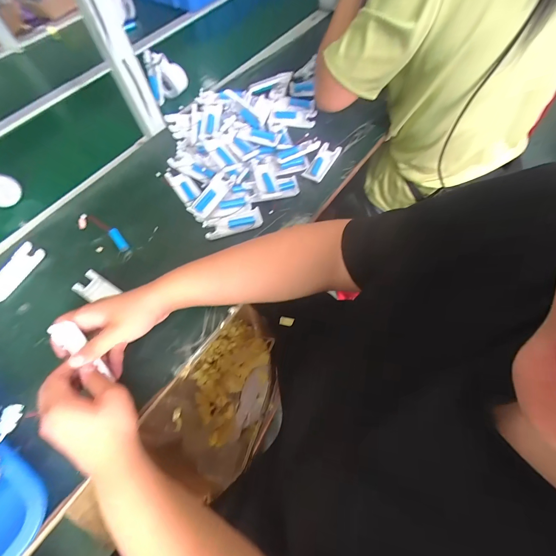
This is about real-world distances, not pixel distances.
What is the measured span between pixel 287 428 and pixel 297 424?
2.2 centimetres

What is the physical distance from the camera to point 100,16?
42.4cm

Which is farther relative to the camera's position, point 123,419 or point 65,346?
point 65,346

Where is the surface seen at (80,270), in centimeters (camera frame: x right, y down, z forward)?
(-34.5, -1.4, 47.8)

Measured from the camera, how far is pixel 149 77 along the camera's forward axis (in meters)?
0.667

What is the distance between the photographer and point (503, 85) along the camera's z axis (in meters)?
0.454

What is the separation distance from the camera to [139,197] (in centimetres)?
53.9

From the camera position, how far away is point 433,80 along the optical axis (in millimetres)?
462

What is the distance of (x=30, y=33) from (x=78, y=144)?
13.37 inches

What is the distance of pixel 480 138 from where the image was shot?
526 millimetres

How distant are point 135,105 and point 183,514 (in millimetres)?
678

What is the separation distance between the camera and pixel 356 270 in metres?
0.421

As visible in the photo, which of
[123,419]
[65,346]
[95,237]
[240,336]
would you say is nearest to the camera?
[123,419]

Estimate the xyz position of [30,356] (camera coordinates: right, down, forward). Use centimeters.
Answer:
(-38.8, 12.3, 43.0)

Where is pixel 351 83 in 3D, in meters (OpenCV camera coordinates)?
(0.131, -0.347, 0.490)

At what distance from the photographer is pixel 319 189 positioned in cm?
53.4

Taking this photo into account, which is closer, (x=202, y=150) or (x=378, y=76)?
(x=378, y=76)

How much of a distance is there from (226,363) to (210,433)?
18.6 cm

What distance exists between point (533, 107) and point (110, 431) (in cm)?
85.2

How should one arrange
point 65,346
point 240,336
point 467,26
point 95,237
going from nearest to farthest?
point 65,346 → point 467,26 → point 95,237 → point 240,336

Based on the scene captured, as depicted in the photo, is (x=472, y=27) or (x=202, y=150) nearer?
(x=472, y=27)

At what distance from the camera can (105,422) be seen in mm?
299

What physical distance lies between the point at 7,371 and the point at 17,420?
0.125 metres
